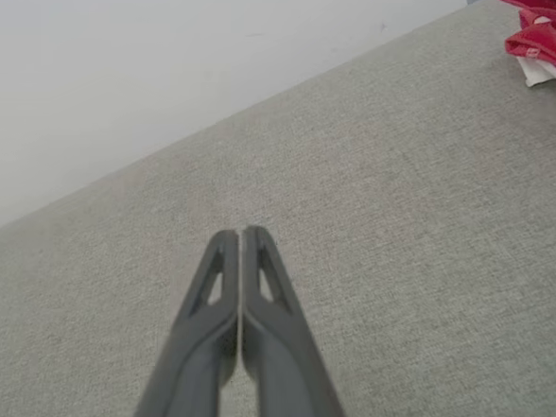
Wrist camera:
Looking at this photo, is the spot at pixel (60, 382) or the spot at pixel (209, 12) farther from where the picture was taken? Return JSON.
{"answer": "spot at pixel (209, 12)"}
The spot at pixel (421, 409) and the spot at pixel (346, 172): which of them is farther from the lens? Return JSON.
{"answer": "spot at pixel (346, 172)"}
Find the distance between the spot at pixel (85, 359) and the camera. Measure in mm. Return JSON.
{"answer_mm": 251}
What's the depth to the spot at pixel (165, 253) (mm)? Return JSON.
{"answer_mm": 283}
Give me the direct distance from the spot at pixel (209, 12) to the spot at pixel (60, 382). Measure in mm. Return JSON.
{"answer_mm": 391}
